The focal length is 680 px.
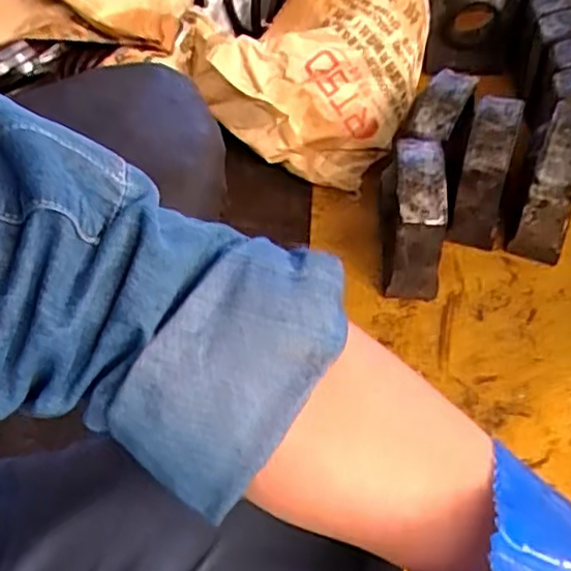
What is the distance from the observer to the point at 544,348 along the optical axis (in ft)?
2.98

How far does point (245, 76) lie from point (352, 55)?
202 millimetres

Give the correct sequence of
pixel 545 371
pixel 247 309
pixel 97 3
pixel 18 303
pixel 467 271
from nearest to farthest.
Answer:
pixel 18 303 < pixel 247 309 < pixel 545 371 < pixel 467 271 < pixel 97 3

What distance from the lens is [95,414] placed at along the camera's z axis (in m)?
0.29

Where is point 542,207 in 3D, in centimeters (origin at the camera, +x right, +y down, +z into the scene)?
(34.7, -10.6, 91.4)

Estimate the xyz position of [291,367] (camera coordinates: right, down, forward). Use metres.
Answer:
(0.002, 0.030, 0.250)

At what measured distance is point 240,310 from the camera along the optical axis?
26.0cm

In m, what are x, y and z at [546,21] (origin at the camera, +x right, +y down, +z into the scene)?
(0.422, -0.427, 1.086)

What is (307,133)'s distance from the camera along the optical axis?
122.8cm

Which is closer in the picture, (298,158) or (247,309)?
(247,309)

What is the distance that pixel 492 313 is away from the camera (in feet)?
3.14

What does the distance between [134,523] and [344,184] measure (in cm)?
94.3

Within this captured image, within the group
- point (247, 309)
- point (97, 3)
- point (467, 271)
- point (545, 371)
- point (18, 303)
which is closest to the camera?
point (18, 303)

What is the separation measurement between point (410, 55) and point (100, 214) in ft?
3.50

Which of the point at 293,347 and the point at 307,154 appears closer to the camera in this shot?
the point at 293,347

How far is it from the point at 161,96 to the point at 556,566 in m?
0.81

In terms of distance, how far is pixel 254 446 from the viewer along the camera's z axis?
25.0 centimetres

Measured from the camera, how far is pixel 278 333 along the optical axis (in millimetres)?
257

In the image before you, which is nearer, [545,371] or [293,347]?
[293,347]

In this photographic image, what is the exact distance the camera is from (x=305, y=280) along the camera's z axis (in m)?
0.27

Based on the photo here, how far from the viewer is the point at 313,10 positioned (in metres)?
1.35

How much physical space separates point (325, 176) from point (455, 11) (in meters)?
0.49

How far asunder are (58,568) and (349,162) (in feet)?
3.23
